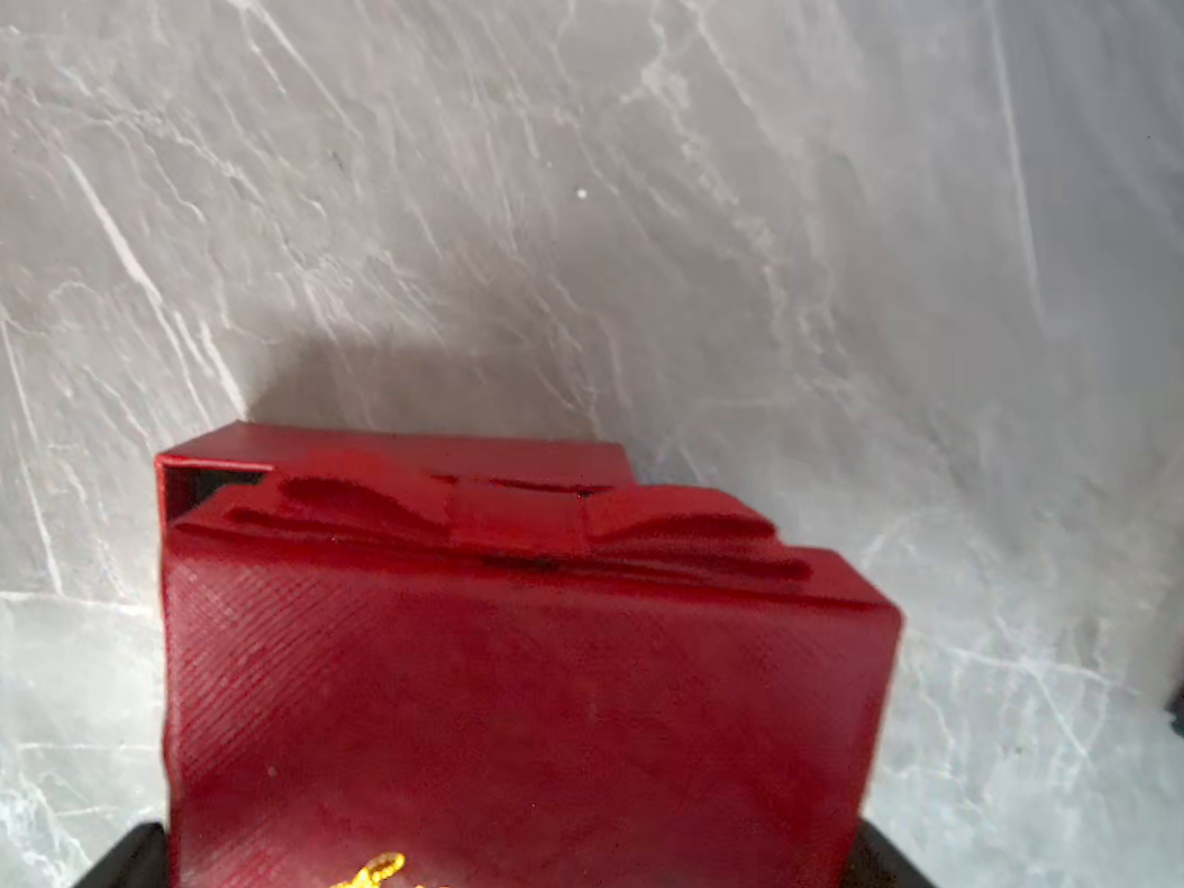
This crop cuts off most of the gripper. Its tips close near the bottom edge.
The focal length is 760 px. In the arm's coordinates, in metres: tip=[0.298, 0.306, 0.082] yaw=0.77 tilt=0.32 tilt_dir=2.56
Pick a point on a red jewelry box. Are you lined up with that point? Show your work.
Red jewelry box: at (527, 712)
Going straight down, the gripper lands at: (504, 862)
Offset right in the image ≈ 0.003 m
Offset up in the image ≈ 0.022 m
Image right, in the arm's axes = (cos(yaw), sin(yaw)) = (cos(0.77), sin(0.77)) = (0.718, 0.696)
Image up, in the arm's axes = (-sin(yaw), cos(yaw)) = (-0.696, 0.718)
Move = offset right * image right + offset up * image up = 0.003 * (0.718, 0.696) + 0.022 * (-0.696, 0.718) = (-0.013, 0.018) m
New position = tip + move = (0.298, 0.306) + (-0.013, 0.018) = (0.285, 0.324) m
Distance to move = sqrt((-0.013)^2 + 0.018^2) = 0.022 m
Lined up (within 0.02 m)? 0.022 >= 0.02, so no
